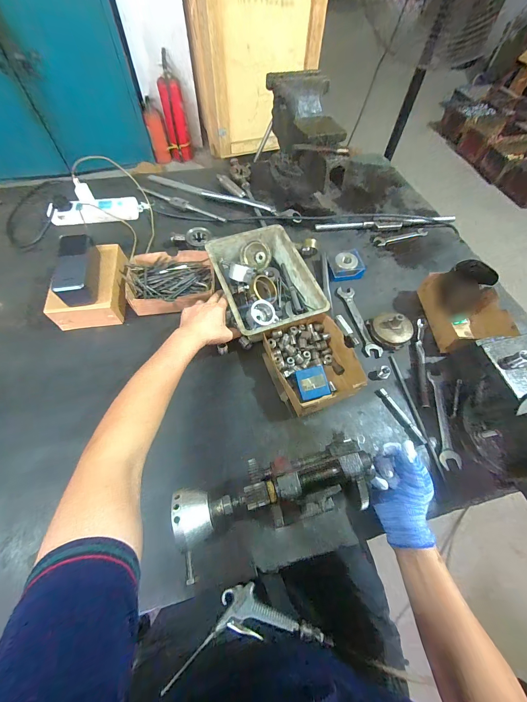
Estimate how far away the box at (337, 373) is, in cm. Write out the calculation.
Opposite edges: (301, 321), (338, 402)
Physical size across the line of sight ≈ 16.1 cm
Size in the image = √((338 − 301)² + (402 − 321)²) = 89 px
Focal length ≈ 280 px
Distance from the camera = focal length × physical size / size in the image = 280 × 16.1 / 89 = 50.7 cm
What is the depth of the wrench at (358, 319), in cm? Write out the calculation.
Opposite edges: (341, 287), (376, 358)
Physical size across the line of sight ≈ 16.5 cm
Size in the image = √((376 − 341)² + (358 − 287)²) = 79 px
Distance from the camera = focal length × physical size / size in the image = 280 × 16.5 / 79 = 58.5 cm
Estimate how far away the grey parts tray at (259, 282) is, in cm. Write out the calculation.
Opposite edges: (247, 231), (286, 325)
Physical size across the line of sight ≈ 20.9 cm
Size in the image = √((286 − 247)² + (325 − 231)²) = 102 px
Distance from the camera = focal length × physical size / size in the image = 280 × 20.9 / 102 = 57.4 cm
